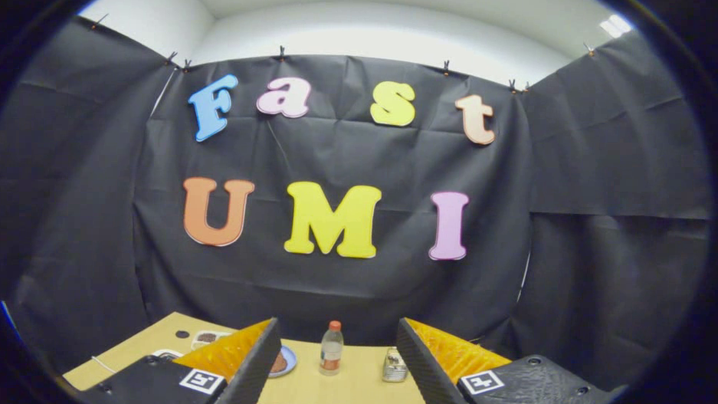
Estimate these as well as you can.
Determine whether the spot at (187,291) is located at a distance greater than 2 m from the camera.
=> No.
Determine whether the spot at (532,304) is located at a distance greater than 1.8 m from the camera.
=> No.
Determine whether the spot at (221,81) is located at a distance greater than 0.4 m from the camera.
=> Yes.
Determine whether the spot at (519,299) is located at a distance greater than 2 m from the camera.
=> No.
Determine whether the spot at (252,254) is located at a distance greater than 2.2 m from the camera.
=> No.
